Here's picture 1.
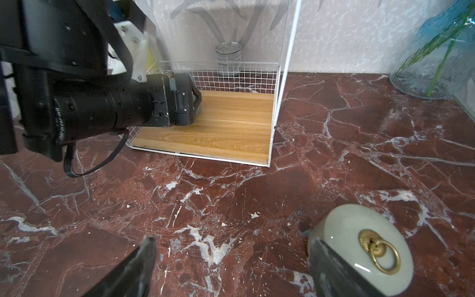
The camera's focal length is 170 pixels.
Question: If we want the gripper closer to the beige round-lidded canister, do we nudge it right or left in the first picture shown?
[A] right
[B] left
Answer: [A]

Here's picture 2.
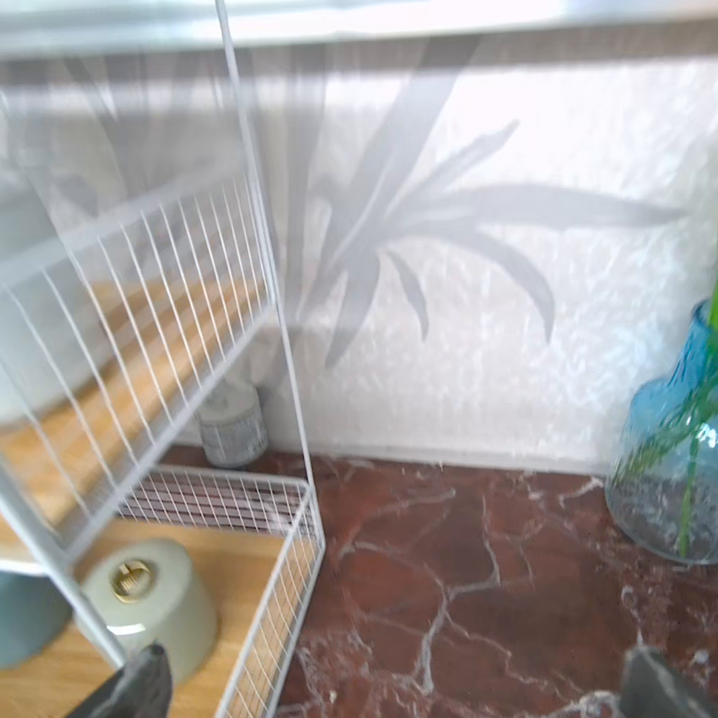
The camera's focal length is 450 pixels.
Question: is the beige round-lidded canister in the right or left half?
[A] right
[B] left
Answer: [B]

